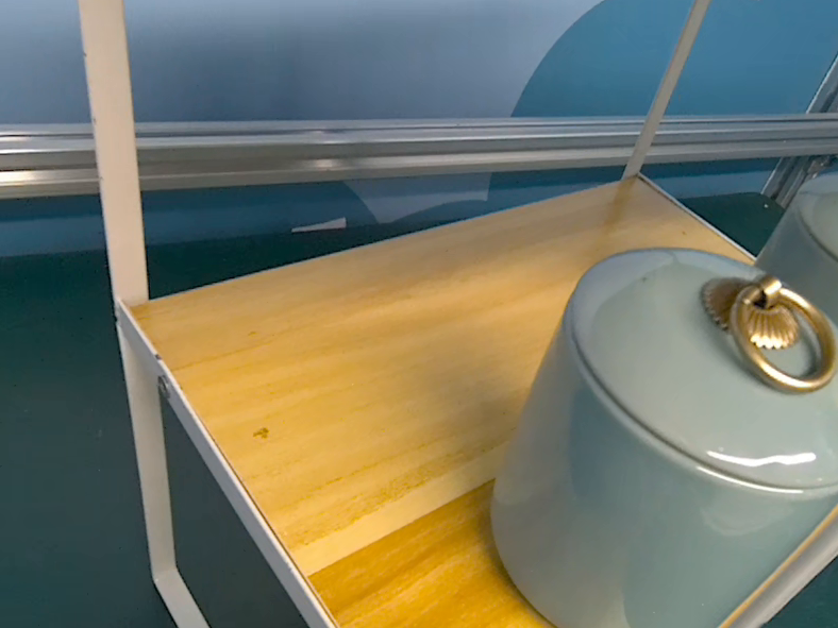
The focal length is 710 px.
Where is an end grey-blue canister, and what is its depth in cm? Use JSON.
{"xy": [699, 426], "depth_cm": 14.3}
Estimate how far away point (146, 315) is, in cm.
24.2
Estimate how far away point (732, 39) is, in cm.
68.5
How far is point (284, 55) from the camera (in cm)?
50.1
